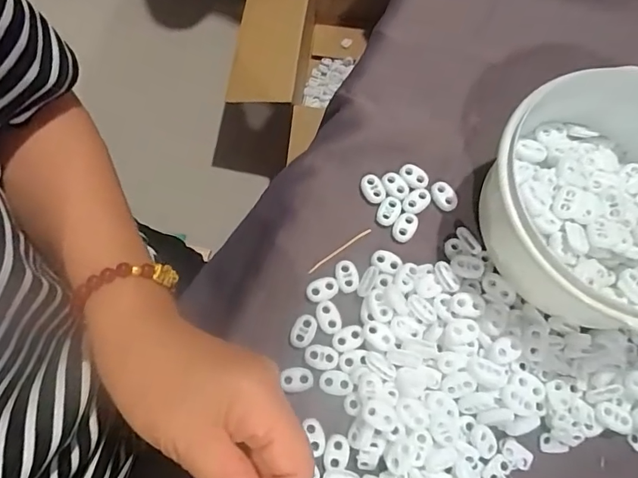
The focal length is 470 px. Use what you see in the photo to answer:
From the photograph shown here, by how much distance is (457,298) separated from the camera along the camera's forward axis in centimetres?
31.2

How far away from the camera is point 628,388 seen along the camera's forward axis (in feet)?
0.977

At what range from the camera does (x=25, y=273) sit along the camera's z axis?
0.239 metres

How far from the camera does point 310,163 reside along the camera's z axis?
1.165 feet

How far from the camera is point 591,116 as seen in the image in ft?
1.084

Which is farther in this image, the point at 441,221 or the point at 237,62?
the point at 237,62

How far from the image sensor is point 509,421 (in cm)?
29.6

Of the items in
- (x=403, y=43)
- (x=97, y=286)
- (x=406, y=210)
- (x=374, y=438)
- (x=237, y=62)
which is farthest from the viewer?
(x=237, y=62)

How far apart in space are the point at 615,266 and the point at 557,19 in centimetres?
21.4

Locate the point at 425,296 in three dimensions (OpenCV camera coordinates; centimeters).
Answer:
(7.1, 3.8, 31.6)

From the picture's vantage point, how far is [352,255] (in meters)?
0.333

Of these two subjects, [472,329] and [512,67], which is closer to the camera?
[472,329]

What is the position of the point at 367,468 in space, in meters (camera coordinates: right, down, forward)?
(0.030, 0.142, 0.294)

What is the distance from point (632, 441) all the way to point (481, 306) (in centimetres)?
12.6

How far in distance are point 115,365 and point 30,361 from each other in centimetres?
6.5

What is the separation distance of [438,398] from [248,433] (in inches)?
5.18

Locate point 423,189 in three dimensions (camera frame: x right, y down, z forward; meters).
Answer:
(0.076, -0.036, 0.349)

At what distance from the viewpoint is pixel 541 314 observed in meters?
0.312

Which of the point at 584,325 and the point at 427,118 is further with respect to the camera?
the point at 427,118

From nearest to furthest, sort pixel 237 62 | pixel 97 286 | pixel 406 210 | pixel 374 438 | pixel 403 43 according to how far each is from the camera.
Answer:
pixel 97 286 < pixel 374 438 < pixel 406 210 < pixel 403 43 < pixel 237 62

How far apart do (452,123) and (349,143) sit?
84 mm

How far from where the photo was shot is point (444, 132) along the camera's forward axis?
1.201ft

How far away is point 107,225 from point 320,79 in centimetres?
73.9
